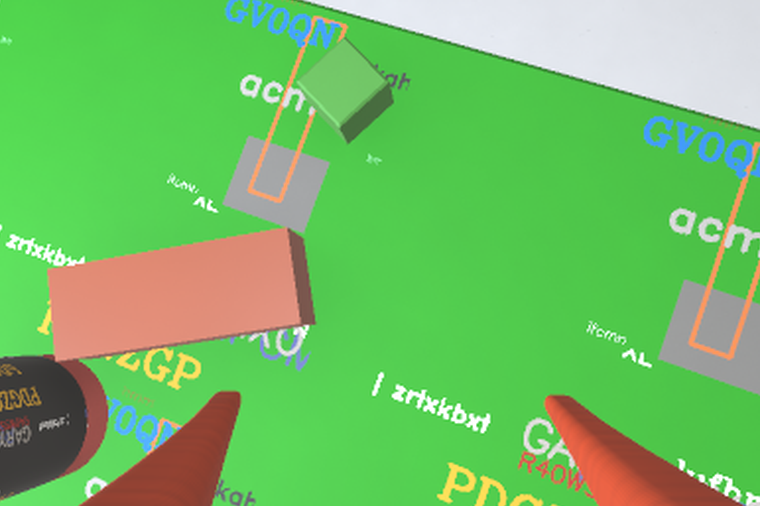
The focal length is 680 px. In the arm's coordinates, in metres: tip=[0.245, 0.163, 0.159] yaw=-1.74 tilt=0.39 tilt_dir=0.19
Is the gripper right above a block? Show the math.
Block: at (180, 296)
Spot straight below the gripper: (414, 370)
Offset right in the picture ≈ -0.075 m
Offset up in the picture ≈ 0.024 m
Picture right, in the arm's axes = (cos(yaw), sin(yaw)) = (cos(-1.74), sin(-1.74)) = (-0.168, -0.986)
Picture up, in the arm's axes = (-sin(yaw), cos(yaw)) = (0.986, -0.168)
Move = offset right × picture right + offset up × picture up = -0.075 × (-0.168, -0.986) + 0.024 × (0.986, -0.168) = (0.036, 0.070) m
Goal = tip + move = (0.245, 0.163) + (0.036, 0.070) = (0.281, 0.233) m
Distance to move = √(0.036² + 0.070²) = 0.079 m
Lined up (within 0.02 m)? 0.079 ≥ 0.02, so no
